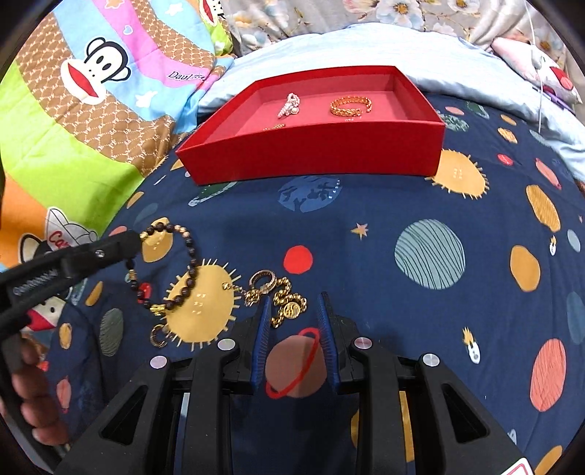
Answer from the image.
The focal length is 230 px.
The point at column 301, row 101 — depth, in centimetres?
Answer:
31.2 cm from the camera.
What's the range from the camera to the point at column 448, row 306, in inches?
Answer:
Roughly 4.1 in.
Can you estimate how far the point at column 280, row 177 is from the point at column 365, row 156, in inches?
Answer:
Just about 3.0 in.
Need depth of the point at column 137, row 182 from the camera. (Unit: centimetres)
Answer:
31.1 cm, roughly.
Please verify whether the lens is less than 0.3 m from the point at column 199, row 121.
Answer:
No
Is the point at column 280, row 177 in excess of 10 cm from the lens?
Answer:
Yes
